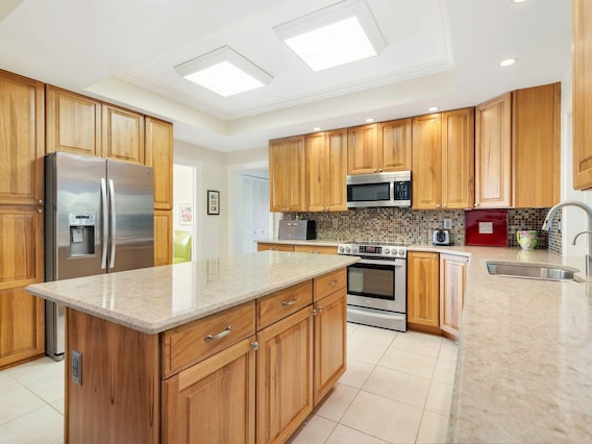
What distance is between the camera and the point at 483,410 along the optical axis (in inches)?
20.9

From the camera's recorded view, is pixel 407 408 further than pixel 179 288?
Yes

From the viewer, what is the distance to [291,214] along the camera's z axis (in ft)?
15.9

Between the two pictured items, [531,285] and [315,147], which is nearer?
[531,285]

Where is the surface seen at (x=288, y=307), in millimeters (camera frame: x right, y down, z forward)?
(-43, 448, 1640)

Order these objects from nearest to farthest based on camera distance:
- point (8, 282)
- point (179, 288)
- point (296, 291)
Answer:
1. point (179, 288)
2. point (296, 291)
3. point (8, 282)

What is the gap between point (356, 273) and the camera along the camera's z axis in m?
3.66

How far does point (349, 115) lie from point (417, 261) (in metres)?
1.76

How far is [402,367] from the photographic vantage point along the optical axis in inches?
102

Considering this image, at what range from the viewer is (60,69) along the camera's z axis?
242 centimetres

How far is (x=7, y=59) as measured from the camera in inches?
89.3

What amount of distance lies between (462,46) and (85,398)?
291 centimetres

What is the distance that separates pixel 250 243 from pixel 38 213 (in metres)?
3.49

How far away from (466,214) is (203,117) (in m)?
3.38

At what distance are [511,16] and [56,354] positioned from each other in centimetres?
407

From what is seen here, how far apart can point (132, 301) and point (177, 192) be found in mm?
5833

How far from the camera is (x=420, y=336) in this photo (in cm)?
330

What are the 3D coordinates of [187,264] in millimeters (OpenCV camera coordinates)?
(-727, 281, 2076)

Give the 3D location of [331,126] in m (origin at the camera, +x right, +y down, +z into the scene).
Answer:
(0.45, -1.20, 3.97)

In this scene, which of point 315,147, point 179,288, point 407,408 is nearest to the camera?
point 179,288

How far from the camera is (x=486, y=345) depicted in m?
0.81

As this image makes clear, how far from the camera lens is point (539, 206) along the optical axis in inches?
114
